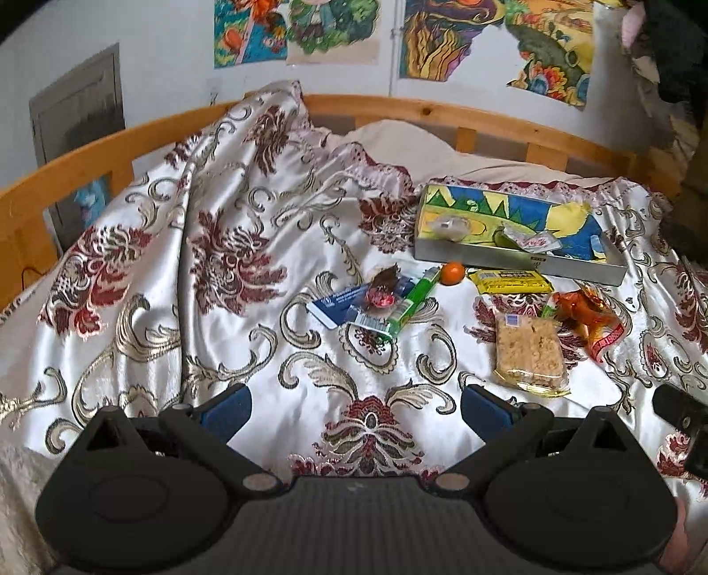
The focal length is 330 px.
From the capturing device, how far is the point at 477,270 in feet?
1.394

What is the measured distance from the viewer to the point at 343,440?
0.750ft

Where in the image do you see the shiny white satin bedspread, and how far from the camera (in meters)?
(247, 354), 0.282 meters

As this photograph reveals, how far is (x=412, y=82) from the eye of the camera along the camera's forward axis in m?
0.705

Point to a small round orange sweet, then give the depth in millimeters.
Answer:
(453, 272), 403 millimeters

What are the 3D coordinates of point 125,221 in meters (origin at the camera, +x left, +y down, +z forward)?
(0.275, -0.102, 0.308)

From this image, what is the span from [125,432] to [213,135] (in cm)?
53.5

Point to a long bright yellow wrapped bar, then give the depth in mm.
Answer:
(512, 280), 390 mm

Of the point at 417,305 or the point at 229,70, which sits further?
the point at 229,70

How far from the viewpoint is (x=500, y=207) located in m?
0.600

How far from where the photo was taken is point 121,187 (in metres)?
0.404

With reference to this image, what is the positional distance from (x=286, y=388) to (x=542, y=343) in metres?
0.267

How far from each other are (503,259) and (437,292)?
0.426 feet

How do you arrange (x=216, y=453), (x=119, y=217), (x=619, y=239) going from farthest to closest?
(x=619, y=239), (x=119, y=217), (x=216, y=453)

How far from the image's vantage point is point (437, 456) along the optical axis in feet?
0.739

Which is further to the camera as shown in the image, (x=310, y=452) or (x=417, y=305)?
(x=417, y=305)

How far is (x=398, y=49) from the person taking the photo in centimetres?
65.2

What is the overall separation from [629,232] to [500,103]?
0.469m

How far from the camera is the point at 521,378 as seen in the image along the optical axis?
28.4cm

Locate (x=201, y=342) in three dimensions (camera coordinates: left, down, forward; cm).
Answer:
(13.8, 3.1, 26.8)
